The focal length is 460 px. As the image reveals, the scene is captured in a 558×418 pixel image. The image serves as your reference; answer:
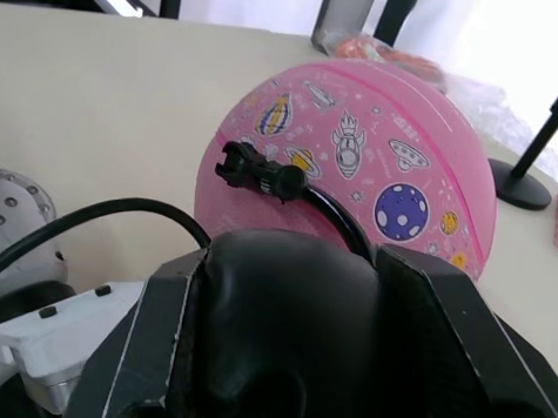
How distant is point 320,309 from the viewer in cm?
7.2

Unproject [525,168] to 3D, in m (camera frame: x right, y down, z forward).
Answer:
(0.307, -0.050, 0.590)

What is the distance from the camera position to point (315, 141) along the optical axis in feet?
0.703

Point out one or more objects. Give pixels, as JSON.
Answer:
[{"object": "needle", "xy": [257, 172]}]

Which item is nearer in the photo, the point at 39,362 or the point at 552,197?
the point at 39,362

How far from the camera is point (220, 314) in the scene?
0.230ft

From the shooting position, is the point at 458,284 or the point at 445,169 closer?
the point at 458,284

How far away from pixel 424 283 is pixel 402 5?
1039mm

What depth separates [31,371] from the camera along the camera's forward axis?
0.455 feet

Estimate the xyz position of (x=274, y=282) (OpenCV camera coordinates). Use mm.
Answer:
(-1, 12, 74)

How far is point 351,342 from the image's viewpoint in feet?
0.230

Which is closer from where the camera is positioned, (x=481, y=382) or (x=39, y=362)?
(x=481, y=382)

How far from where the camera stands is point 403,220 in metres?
0.207

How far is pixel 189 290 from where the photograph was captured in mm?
72

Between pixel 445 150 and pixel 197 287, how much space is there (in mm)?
176

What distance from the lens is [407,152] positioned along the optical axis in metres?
0.214

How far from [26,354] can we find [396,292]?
4.87 inches

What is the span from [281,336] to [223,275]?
0.56 inches
